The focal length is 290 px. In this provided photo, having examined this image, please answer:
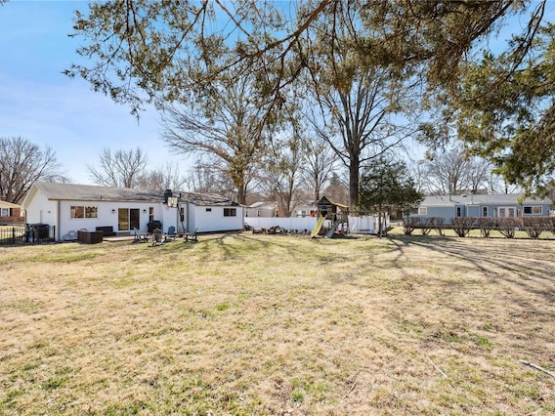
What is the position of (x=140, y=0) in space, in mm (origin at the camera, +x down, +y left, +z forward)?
(-3556, 2349, 4926)

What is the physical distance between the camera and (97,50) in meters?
5.01

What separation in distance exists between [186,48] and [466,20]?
5053 mm

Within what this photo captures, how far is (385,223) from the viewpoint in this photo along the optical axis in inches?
864

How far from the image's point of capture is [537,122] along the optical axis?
229 inches

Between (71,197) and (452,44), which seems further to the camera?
(71,197)

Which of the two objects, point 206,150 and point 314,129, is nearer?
point 314,129

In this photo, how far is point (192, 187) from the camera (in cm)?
4304

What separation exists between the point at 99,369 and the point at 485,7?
7.27 m

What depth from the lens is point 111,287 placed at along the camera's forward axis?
6.87 m

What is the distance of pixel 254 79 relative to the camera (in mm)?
6225

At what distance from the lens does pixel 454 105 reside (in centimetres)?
619

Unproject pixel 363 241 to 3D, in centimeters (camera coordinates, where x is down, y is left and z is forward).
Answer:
(201, -514, 1683)

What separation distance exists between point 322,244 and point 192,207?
11.0 meters

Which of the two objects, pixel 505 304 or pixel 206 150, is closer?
pixel 505 304

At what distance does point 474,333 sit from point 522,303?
2410 millimetres

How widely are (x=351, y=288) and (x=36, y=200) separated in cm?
2060

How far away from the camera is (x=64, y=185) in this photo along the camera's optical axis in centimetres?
1861

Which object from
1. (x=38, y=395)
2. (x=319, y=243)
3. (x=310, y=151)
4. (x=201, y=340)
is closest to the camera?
(x=38, y=395)

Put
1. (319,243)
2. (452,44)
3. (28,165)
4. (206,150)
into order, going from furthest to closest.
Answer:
1. (28,165)
2. (206,150)
3. (319,243)
4. (452,44)

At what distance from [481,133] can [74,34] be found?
8273mm

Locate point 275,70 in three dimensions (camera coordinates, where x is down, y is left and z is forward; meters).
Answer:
(-2.97, 0.05, 6.18)

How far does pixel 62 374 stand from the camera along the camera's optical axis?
3188mm
